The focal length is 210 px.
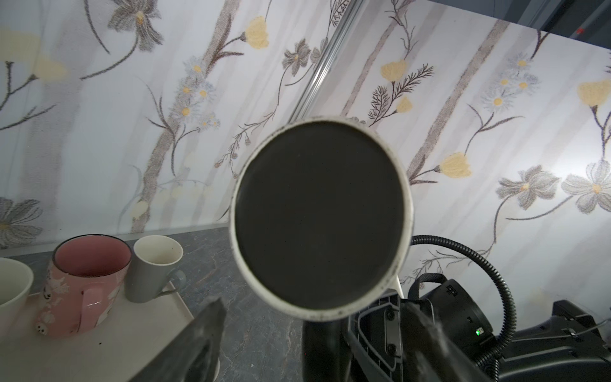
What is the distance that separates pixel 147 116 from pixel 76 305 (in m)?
0.348

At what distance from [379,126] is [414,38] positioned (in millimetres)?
268

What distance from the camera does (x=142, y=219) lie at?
0.573m

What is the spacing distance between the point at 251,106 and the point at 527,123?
76.1cm

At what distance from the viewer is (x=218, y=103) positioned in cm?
58.3

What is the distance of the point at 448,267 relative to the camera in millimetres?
618

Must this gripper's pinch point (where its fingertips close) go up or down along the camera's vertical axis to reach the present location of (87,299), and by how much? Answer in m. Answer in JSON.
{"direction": "down", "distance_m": 0.083}

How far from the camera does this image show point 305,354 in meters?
0.095

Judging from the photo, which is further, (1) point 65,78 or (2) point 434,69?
(2) point 434,69

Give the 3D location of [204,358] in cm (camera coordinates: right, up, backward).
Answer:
(-4.2, -6.1, -8.2)

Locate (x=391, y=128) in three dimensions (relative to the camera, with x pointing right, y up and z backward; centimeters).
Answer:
(25.4, 18.1, -68.9)

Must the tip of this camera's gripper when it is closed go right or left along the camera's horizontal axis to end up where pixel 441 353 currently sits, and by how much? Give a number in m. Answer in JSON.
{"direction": "right", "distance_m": 0.039}

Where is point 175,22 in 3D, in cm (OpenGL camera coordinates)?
(-27.3, 30.9, -42.4)

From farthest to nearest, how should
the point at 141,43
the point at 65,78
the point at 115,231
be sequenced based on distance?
the point at 115,231 → the point at 141,43 → the point at 65,78

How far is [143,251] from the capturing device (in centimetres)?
40.6

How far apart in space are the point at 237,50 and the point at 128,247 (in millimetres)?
479

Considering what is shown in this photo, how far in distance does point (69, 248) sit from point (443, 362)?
0.471 metres

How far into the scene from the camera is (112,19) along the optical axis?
359 mm

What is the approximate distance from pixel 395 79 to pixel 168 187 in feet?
2.461

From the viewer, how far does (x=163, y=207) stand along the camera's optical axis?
605mm

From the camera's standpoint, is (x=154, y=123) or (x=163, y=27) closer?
(x=163, y=27)

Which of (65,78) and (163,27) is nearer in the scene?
(65,78)

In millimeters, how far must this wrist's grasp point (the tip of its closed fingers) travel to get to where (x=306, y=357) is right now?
20

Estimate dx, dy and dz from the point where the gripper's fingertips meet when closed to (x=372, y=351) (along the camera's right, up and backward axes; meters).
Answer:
(0.040, -0.050, -0.047)

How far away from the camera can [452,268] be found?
0.613 m

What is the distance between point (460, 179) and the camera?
60.8 centimetres

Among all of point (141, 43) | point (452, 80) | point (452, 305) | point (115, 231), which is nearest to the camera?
point (452, 305)
